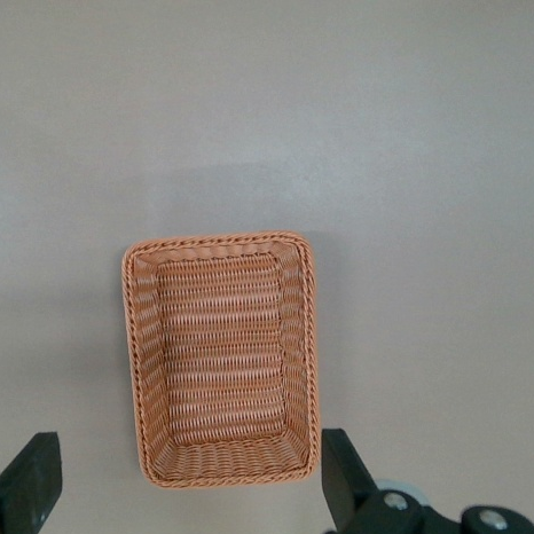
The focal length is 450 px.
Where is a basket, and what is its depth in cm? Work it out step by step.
Location: (219, 306)
Edge pixels: (215, 236), (231, 483)
Size in pixels = √((231 − 215)² + (483 − 236)²) = 248 px
True size ≈ 32.9 cm
Depth = focal length × true size ÷ size in pixels = 450 × 32.9 ÷ 248 = 59.7 cm
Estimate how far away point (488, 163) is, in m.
0.593
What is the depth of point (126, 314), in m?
0.572
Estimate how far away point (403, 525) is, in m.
0.095
